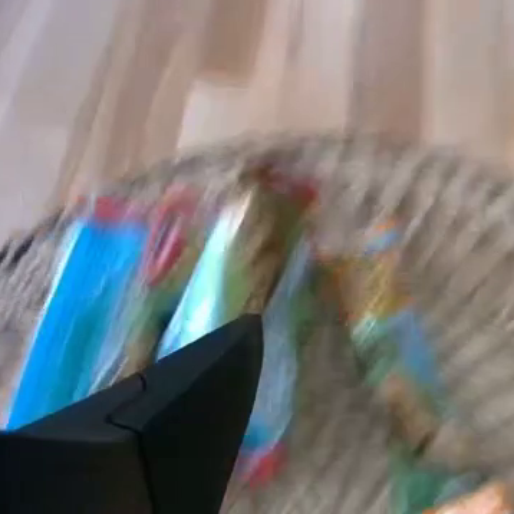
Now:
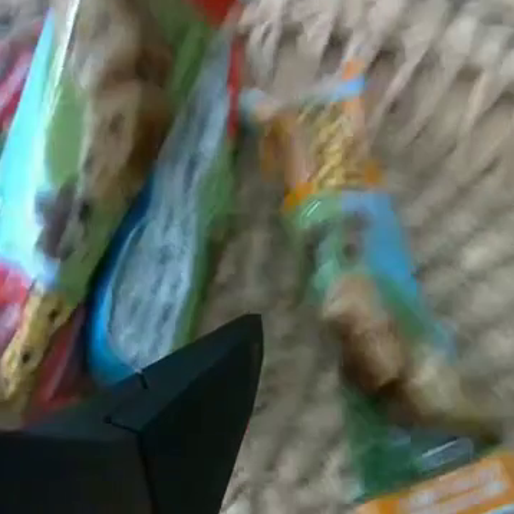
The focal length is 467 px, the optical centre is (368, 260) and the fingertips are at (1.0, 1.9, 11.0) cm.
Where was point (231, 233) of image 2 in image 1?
[309, 333]
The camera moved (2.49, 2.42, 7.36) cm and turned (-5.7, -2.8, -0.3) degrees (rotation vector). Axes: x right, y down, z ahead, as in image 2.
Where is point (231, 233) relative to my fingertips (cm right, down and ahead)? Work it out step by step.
In image 1: (309, 333)
Lens distortion: small
Without the rotation = (309, 333) rotated by (5.7, 2.8, 0.3) degrees = (332, 285)
Parallax in x = 332 - 231 = 101 px
Pixels from centre = 332 - 368 = -36 px
Depth = (focal length × move right - pixels from centre × move ahead) / parallax = (467 × 2.49 - (-36) × 7.36) / 101 = (1162.83 - (-264.96)) / 101 = 1427.79 / 101 = 14.1 cm
Right of the camera = (x - centre x) × depth / focal length = (231 - 368) × 14.1 / 467 = -4.1 cm
Down from the camera = (y - centre y) × depth / focal length = (233 - 260) × 14.1 / 467 = -0.8 cm
From the fingertips = (right, down, depth) - fingertips = (-4.1, -0.8, 14.1) - (1.0, 1.9, 11.0) = (-5.1, -2.7, 3.1) cm
Is that point where the fingertips would close? no
